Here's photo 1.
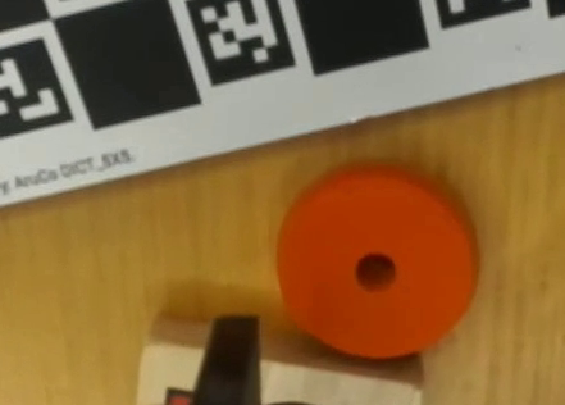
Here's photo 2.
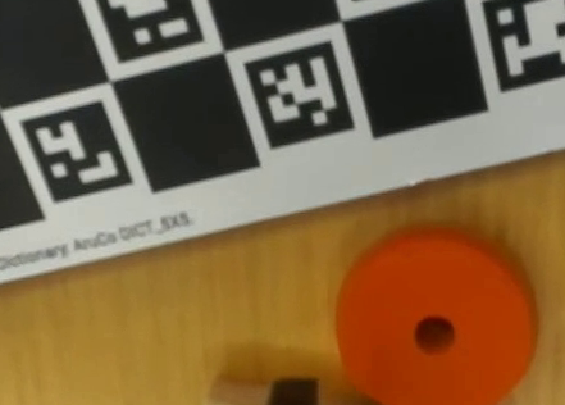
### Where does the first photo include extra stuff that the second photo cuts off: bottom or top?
bottom

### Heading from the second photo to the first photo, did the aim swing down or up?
down

